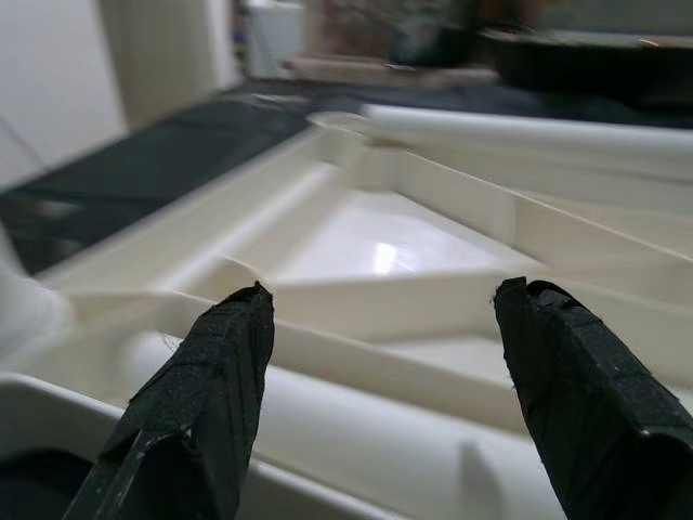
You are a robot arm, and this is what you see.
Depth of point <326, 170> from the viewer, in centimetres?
I'd estimate 31.5 centimetres.
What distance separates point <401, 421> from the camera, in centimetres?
11.4 centimetres.
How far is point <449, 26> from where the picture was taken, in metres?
It's roughly 1.009 metres from the lens.
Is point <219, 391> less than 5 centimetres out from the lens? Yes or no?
no
